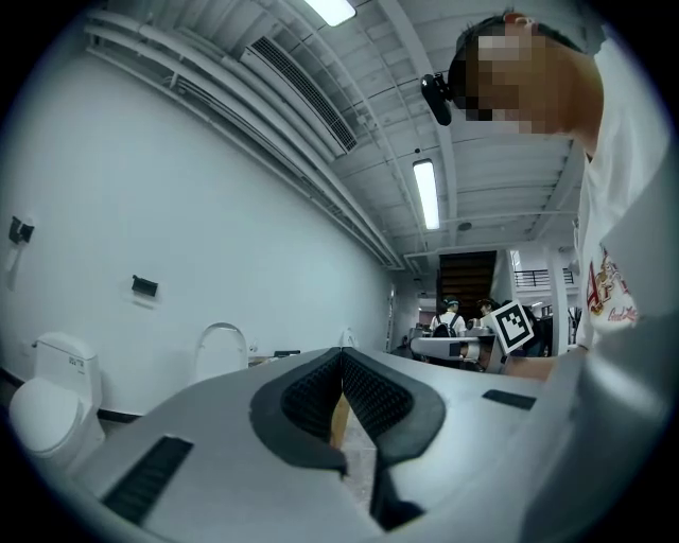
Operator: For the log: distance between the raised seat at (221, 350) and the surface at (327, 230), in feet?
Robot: ~6 feet
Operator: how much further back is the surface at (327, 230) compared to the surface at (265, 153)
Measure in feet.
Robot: Estimated 3 feet.
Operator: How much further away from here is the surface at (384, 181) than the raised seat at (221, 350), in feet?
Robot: That's about 3 feet.
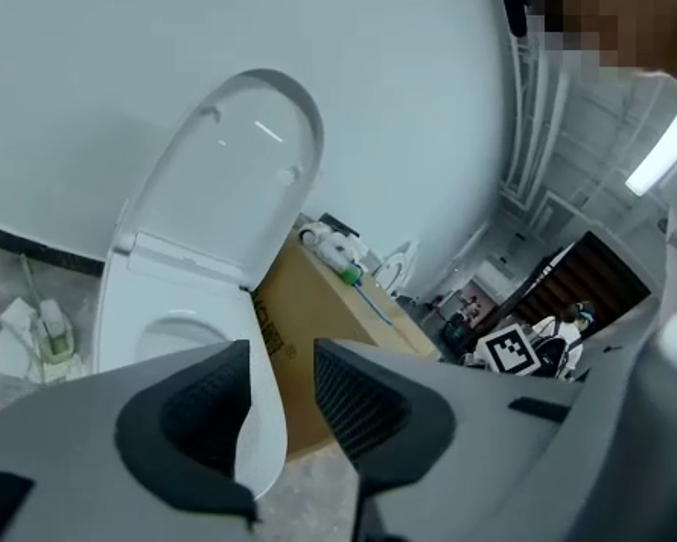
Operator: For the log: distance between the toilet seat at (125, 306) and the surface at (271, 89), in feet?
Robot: ~2 feet
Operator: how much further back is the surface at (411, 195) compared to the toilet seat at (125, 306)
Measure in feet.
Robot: Estimated 4 feet.
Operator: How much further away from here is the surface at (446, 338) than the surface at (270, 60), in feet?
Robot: That's about 11 feet.
